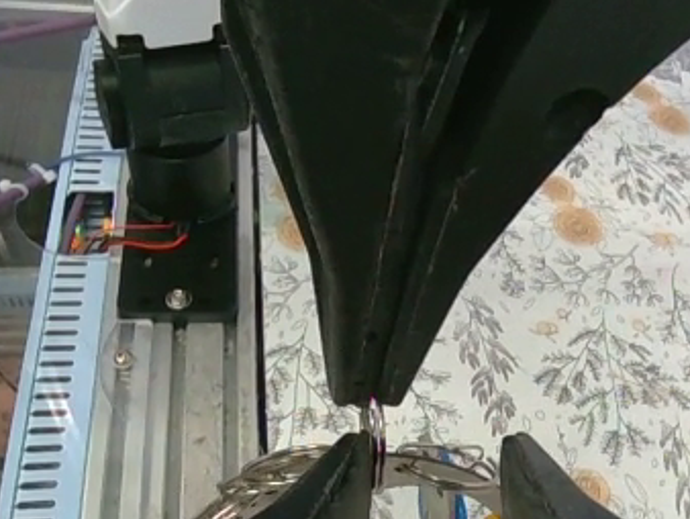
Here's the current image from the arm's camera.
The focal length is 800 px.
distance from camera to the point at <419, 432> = 460 mm
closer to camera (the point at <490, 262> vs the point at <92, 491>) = the point at <92, 491>
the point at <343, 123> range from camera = 98 mm
